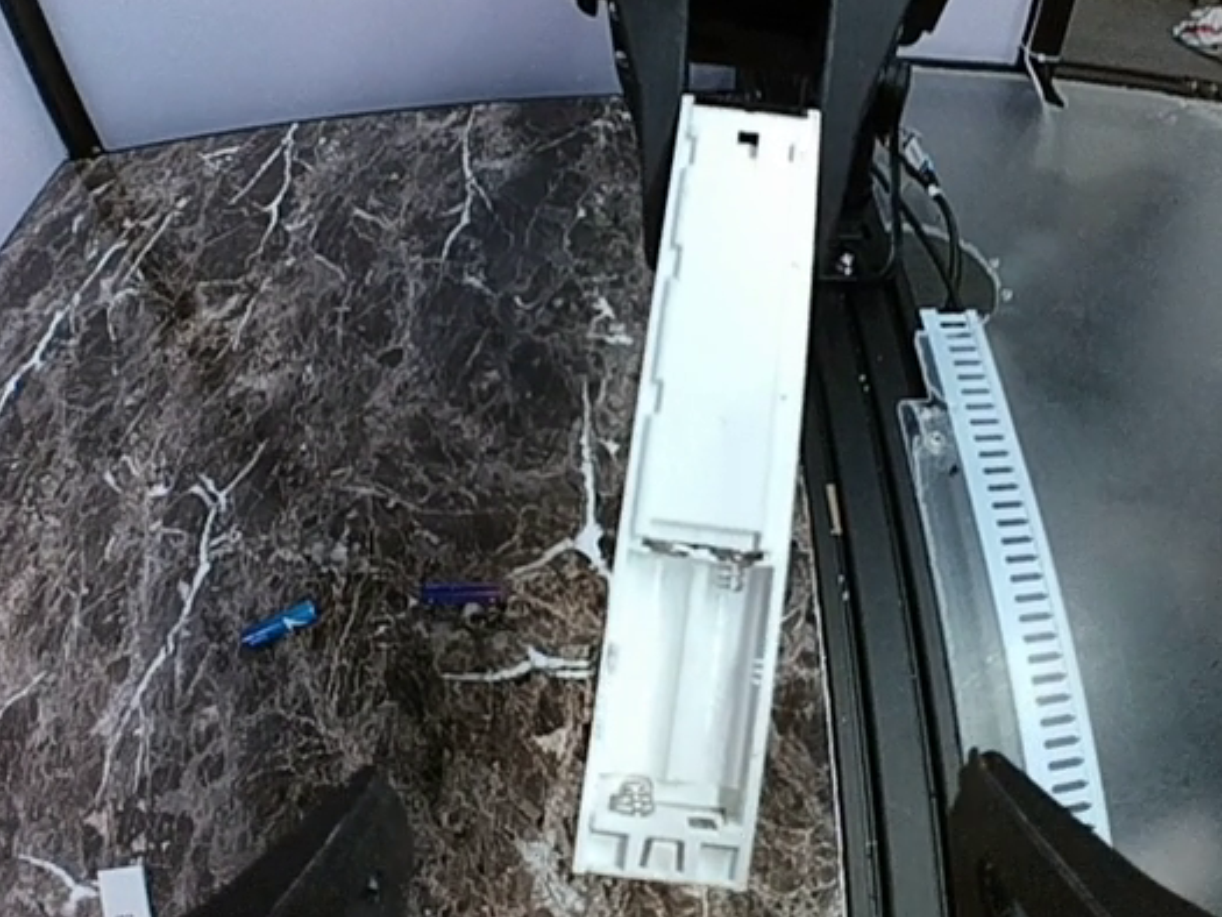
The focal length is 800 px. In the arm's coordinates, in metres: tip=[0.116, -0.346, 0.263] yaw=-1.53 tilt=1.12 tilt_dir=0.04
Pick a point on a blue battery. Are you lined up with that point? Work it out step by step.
Blue battery: pixel (299, 615)
Where the gripper would land if it went straight down: (682, 840)
Error right in the picture ≈ -0.187 m
Error up in the picture ≈ 0.127 m
Picture right, in the arm's axes = (cos(yaw), sin(yaw)) = (cos(-1.53), sin(-1.53)) = (0.041, -0.999)
Picture up, in the arm's axes = (-sin(yaw), cos(yaw)) = (0.999, 0.041)
Move = error right * picture right + error up * picture up = -0.187 * (0.041, -0.999) + 0.127 * (0.999, 0.041) = (0.119, 0.192) m
New position = tip + move = (0.116, -0.346) + (0.119, 0.192) = (0.235, -0.154) m
Length of the move = sqrt(0.119^2 + 0.192^2) = 0.226 m
Lined up (within 0.02 m)? 0.226 >= 0.02, so no
